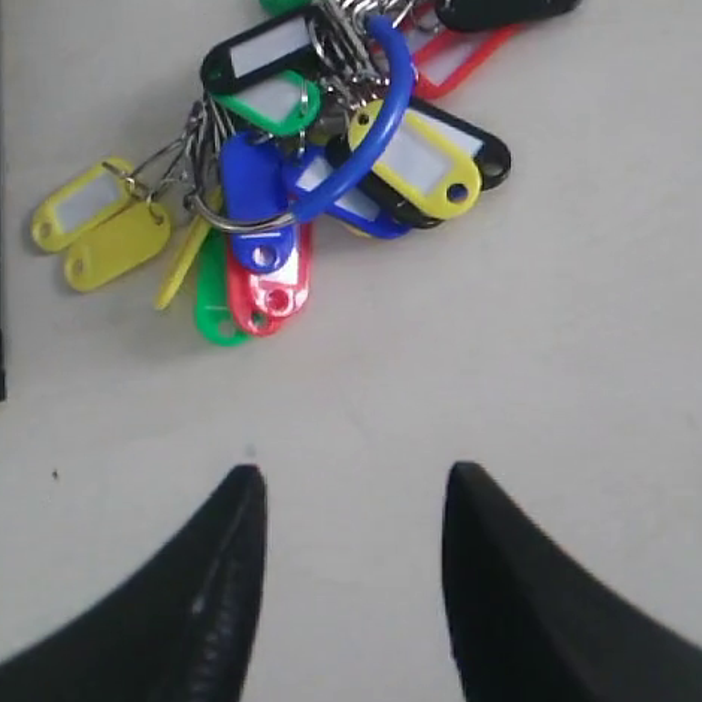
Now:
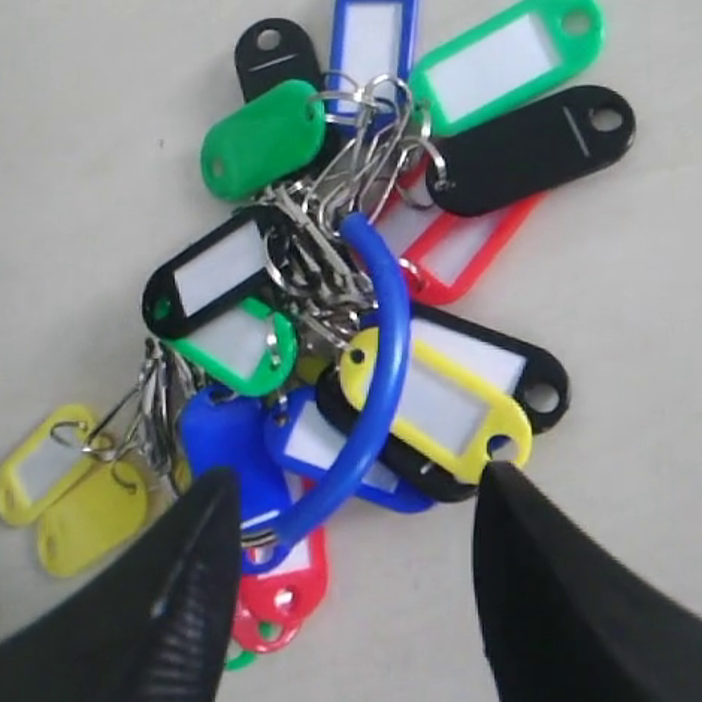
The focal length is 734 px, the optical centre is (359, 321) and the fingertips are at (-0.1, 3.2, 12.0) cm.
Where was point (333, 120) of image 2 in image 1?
out of view
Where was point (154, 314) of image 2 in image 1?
[209, 76]
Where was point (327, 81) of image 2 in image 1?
out of view
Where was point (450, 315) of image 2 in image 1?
[434, 108]
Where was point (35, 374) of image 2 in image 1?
[84, 134]
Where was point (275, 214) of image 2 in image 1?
[318, 13]
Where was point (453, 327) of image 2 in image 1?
[434, 116]
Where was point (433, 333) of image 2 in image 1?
[420, 115]
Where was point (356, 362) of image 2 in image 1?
[361, 123]
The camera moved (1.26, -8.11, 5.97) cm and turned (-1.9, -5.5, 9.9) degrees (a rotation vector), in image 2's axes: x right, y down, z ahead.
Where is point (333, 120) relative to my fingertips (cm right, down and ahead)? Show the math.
In image 1: out of view, so can't triangulate
Depth ≈ 17.8 cm
Right of the camera = (x - centre x) × depth / focal length = (333 - 359) × 17.8 / 734 = -0.6 cm
Down from the camera = (y - centre y) × depth / focal length = (120 - 321) × 17.8 / 734 = -4.9 cm
From the fingertips = (right, down, depth) - fingertips = (-0.6, -4.9, 17.8) - (-0.1, 3.2, 12.0) = (-0.5, -8.1, 5.8) cm
If I closed now, would that point be between the fingertips? no
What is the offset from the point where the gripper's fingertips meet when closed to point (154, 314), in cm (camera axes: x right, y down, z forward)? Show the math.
In image 1: (209, 76)
Lens distortion: small
Corrected for the turn = (209, 76) rotated by (1.9, 5.5, -9.9) degrees = (238, 77)
Shift in y = 77 - 314 = -237 px
Pixels from centre = 77 - 321 = -244 px
Depth = (focal length × move down - pixels from centre × move ahead) / shift = (734 × (-8.11) - (-244) × 5.97) / (-237) = (-5952.74 - (-1456.68)) / (-237) = -4496.06 / (-237) = 19.0 cm
Right of the camera = (x - centre x) × depth / focal length = (154 - 359) × 19.0 / 734 = -5.3 cm
Down from the camera = (y - centre y) × depth / focal length = (314 - 321) × 19.0 / 734 = -0.2 cm
From the fingertips = (right, down, depth) - fingertips = (-5.3, -0.2, 19.0) - (-0.1, 3.2, 12.0) = (-5.2, -3.4, 7.0) cm
If I closed now, would that point be between the fingertips? no
